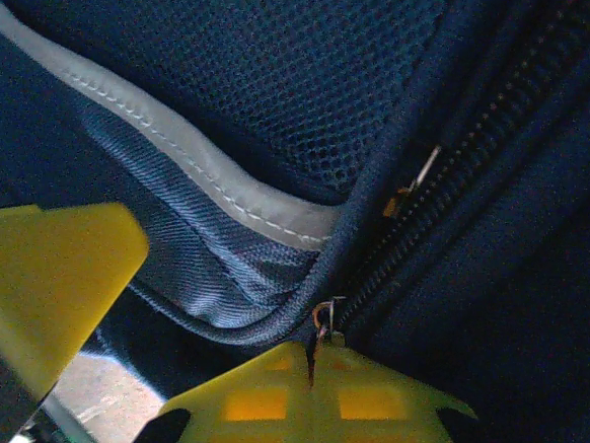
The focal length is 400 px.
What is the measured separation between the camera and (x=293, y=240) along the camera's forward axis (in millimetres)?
89

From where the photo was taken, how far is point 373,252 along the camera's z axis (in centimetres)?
8.9

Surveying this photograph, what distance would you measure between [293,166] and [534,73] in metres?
0.05

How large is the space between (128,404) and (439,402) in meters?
0.30

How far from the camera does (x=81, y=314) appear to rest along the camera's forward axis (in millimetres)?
83

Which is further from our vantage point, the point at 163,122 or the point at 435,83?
the point at 163,122

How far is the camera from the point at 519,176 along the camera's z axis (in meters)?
0.07

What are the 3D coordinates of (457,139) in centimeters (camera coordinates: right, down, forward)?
(3.1, -1.6, 7.5)

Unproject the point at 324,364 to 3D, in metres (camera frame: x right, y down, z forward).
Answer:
(0.006, 0.028, 0.079)

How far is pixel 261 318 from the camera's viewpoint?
107 millimetres

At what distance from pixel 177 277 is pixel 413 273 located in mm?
69

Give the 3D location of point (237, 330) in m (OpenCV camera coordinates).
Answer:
(-0.016, 0.031, 0.112)

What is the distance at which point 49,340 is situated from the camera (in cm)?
7.7

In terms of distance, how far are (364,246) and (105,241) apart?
0.06m

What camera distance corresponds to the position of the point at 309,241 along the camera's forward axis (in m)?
0.09

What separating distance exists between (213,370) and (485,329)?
88 millimetres

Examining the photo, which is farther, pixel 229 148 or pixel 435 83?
pixel 229 148

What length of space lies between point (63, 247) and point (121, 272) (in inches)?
0.57

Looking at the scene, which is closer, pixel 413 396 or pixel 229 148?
pixel 413 396

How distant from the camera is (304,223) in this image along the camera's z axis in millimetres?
87

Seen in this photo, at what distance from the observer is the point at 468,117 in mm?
73
